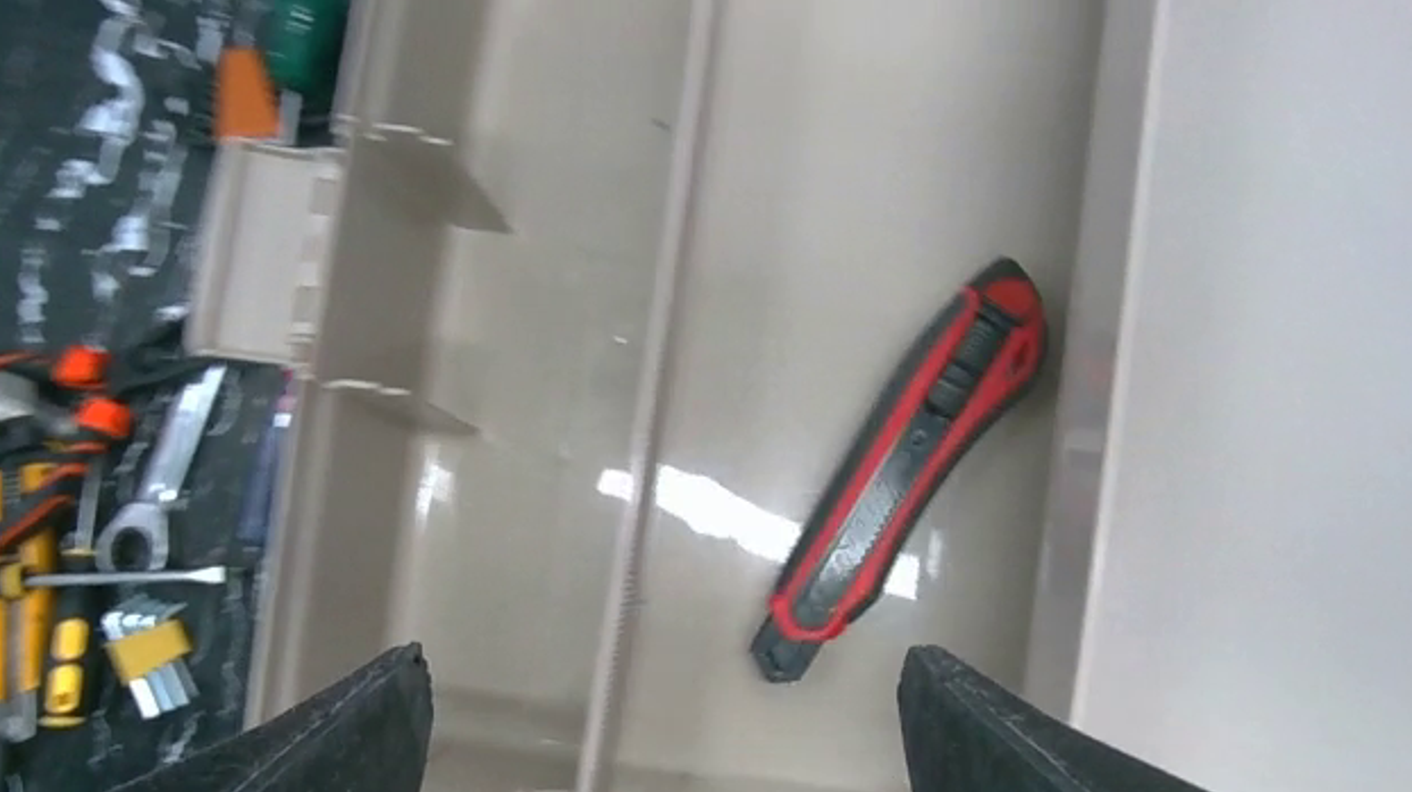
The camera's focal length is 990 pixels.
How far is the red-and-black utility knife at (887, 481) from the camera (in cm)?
32.9
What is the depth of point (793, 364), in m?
0.339
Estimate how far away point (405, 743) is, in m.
0.133
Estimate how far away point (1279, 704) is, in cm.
26.6
